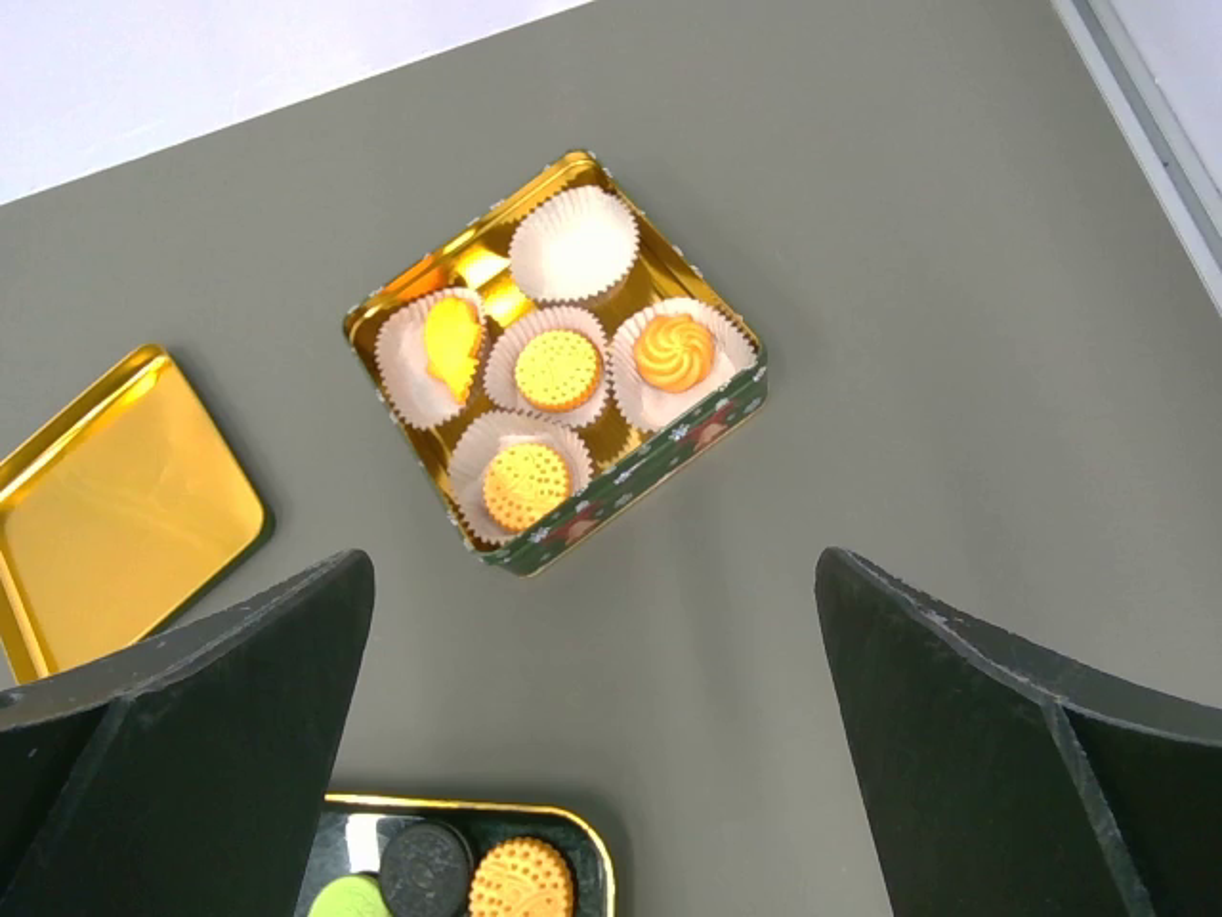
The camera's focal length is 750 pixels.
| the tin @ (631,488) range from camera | 378mm |
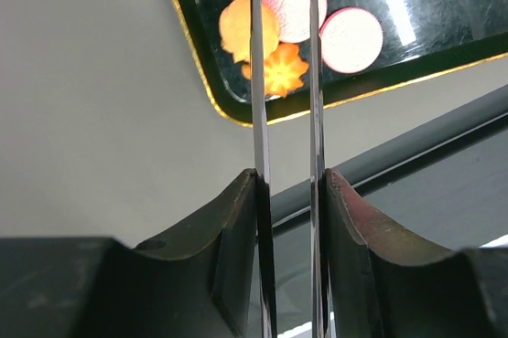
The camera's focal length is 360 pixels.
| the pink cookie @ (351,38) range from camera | 247mm |
